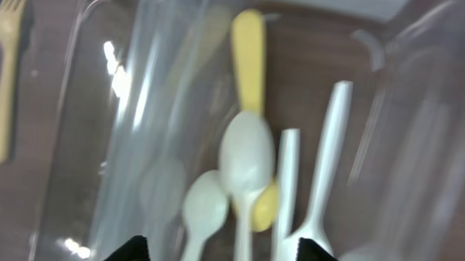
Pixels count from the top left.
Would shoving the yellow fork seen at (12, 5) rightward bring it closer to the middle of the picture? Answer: yes
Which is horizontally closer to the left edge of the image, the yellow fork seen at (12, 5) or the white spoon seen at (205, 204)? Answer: the yellow fork
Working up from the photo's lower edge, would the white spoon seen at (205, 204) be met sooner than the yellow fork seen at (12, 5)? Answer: yes
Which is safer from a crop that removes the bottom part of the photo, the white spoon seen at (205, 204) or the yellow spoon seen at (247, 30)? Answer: the yellow spoon
